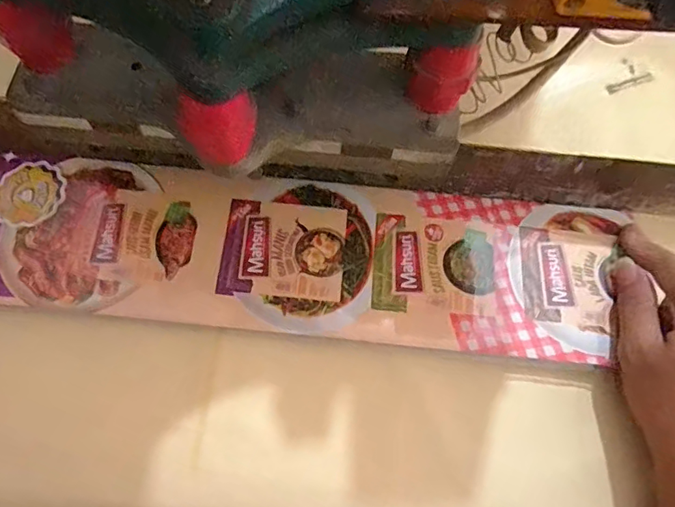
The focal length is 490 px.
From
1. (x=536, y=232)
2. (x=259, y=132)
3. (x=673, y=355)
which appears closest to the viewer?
(x=259, y=132)

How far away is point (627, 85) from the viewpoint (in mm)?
416

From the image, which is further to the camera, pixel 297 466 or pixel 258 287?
pixel 258 287

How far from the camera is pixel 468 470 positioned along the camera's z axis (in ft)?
1.028

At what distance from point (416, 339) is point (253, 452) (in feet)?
0.430

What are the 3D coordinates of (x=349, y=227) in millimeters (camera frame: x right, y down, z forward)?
(9, -19, 370)

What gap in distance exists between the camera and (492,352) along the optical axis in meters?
0.334

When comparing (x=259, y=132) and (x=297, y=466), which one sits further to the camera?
(x=297, y=466)

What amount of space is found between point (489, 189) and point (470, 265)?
0.062 m

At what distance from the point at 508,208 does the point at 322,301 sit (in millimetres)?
160

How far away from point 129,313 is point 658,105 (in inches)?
16.99

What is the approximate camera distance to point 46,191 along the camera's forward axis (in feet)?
1.205

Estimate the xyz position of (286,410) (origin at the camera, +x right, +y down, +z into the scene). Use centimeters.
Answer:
(-3.4, 10.4, 31.8)

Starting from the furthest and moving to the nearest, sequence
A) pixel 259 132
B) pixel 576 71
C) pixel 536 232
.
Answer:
pixel 576 71
pixel 536 232
pixel 259 132

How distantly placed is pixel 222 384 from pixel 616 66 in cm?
39.3

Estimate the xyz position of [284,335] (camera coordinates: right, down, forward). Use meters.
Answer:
(-0.036, 0.056, 0.333)

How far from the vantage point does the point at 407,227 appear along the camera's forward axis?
0.373m

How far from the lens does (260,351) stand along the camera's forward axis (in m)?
0.328

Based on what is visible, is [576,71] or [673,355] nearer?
[673,355]

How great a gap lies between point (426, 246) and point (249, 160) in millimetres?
152

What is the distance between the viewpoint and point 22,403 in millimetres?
324

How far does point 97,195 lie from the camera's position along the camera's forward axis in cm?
36.9

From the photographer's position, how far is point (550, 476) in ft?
1.043
